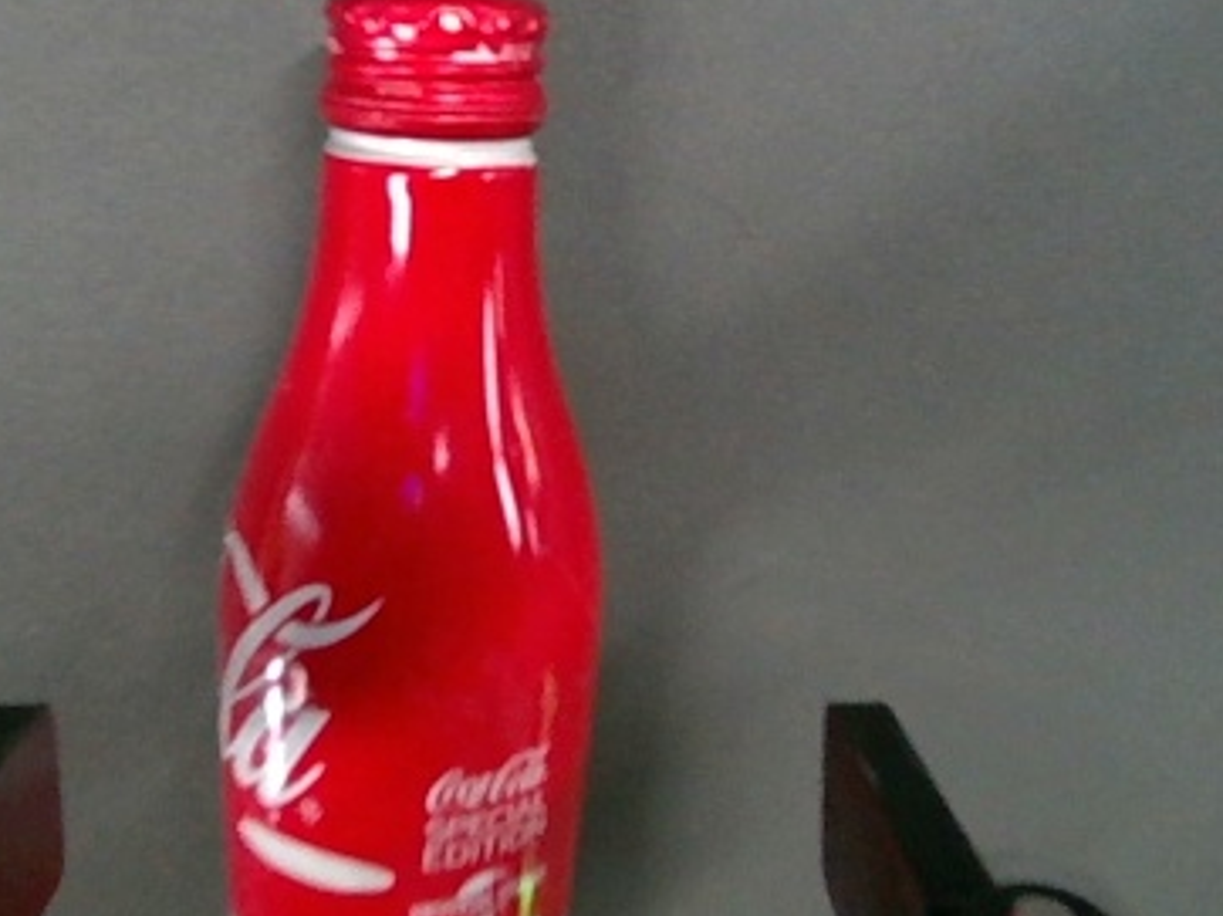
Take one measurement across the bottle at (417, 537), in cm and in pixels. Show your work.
True size: about 4.8 cm
Edge pixels: (228, 537), (596, 537)
Apparent size = 596 - 228 = 368 px
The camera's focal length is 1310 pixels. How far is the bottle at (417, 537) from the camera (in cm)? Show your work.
Distance from the camera = focal length * true size / apparent size = 1310 * 4.8 / 368 = 17.1 cm
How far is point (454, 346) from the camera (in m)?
0.157
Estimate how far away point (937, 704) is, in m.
0.218
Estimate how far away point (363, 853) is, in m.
0.160
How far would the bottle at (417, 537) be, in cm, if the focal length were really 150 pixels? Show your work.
Distance from the camera = focal length * true size / apparent size = 150 * 4.8 / 368 = 2.0 cm
